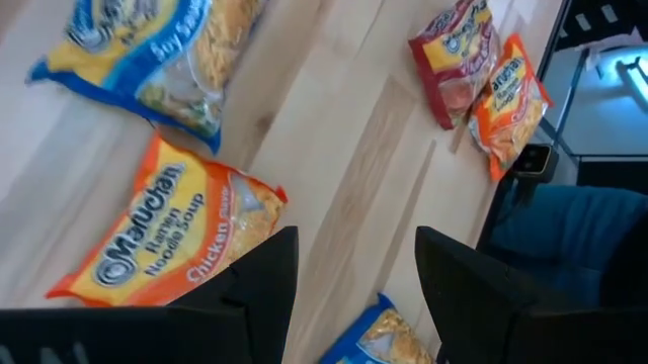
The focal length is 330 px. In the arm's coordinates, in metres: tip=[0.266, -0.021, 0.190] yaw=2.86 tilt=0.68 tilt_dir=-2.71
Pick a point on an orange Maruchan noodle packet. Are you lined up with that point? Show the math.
Orange Maruchan noodle packet: pixel (198, 216)
Where the gripper would land if it went straight down: (236, 226)
Gap right in the picture ~ -0.026 m
Gap up in the picture ~ 0.007 m
Picture right, in the arm's axes = (cos(yaw), sin(yaw)) = (cos(2.86), sin(2.86)) = (-0.961, 0.278)
Picture up, in the arm's axes = (-sin(yaw), cos(yaw)) = (-0.278, -0.961)
Move = gap right * picture right + gap up * picture up = -0.026 * (-0.961, 0.278) + 0.007 * (-0.278, -0.961) = (0.023, -0.014) m
Target = tip + move = (0.266, -0.021) + (0.023, -0.014) = (0.289, -0.035) m
Distance to move = sqrt(0.023**2 + (-0.014)**2) = 0.027 m
Lined up (within 0.02 m)? 0.027 >= 0.02, so no
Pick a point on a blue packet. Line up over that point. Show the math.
Blue packet: pixel (145, 56)
Where the gripper would land if it went straight down: (236, 226)
Gap right in the picture ~ -0.063 m
Gap up in the picture ~ 0.109 m
Picture right, in the arm's axes = (cos(yaw), sin(yaw)) = (cos(2.86), sin(2.86)) = (-0.961, 0.278)
Picture up, in the arm's axes = (-sin(yaw), cos(yaw)) = (-0.278, -0.961)
Move = gap right * picture right + gap up * picture up = -0.063 * (-0.961, 0.278) + 0.109 * (-0.278, -0.961) = (0.030, -0.122) m
Target = tip + move = (0.266, -0.021) + (0.030, -0.122) = (0.296, -0.143) m
Distance to move = sqrt(0.030**2 + (-0.122)**2) = 0.126 m
Lined up already (within 0.02 m)? 0.126 >= 0.02, so no
